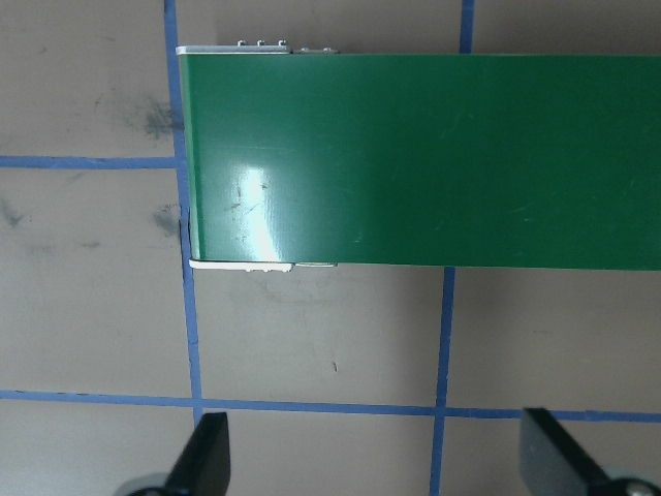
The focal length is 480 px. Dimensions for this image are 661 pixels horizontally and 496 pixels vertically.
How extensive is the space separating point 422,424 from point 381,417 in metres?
0.041

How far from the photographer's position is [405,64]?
33.0 cm

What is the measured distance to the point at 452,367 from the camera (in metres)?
0.456

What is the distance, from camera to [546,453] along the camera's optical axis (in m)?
0.127

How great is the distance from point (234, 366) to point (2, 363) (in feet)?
0.786

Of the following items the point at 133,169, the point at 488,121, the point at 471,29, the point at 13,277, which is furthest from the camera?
the point at 13,277

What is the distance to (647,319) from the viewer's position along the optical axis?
434 mm

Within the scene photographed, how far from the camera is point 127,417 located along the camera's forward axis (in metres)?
0.489

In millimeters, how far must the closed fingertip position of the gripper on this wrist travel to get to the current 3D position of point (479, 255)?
226

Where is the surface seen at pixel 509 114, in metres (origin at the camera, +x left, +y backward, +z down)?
(-0.123, -0.336, -0.094)

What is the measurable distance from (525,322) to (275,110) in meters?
0.293

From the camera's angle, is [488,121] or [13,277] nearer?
[488,121]

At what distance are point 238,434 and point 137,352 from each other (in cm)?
13.0

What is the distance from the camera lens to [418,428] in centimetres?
47.3

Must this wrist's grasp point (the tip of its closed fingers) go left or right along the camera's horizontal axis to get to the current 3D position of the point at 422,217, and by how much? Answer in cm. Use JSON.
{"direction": "right", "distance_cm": 5.3}

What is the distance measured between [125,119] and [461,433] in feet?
1.414

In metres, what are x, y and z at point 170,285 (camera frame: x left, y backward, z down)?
(0.155, -0.452, 0.037)

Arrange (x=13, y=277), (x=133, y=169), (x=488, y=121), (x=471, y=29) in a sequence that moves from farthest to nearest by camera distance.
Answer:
1. (x=13, y=277)
2. (x=133, y=169)
3. (x=471, y=29)
4. (x=488, y=121)

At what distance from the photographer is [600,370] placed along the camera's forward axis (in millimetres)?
449

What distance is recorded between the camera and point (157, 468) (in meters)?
0.502

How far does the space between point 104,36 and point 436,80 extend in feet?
0.920

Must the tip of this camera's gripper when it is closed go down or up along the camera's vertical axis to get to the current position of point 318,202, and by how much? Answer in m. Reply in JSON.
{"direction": "up", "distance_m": 0.092}

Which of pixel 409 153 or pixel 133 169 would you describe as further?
pixel 133 169

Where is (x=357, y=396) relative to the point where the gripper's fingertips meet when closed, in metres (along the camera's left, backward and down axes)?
(-0.011, -0.308, 0.088)

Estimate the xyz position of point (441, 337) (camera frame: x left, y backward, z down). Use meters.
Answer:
(-0.100, -0.449, 0.085)

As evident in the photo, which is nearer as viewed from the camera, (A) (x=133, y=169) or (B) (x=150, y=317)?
(A) (x=133, y=169)

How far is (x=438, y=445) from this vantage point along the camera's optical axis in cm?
47.6
